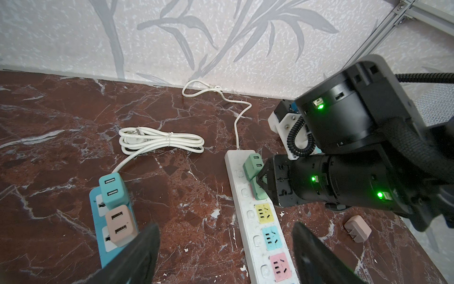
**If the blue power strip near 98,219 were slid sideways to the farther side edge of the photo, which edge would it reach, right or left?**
right

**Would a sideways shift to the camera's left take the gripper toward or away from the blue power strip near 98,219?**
toward

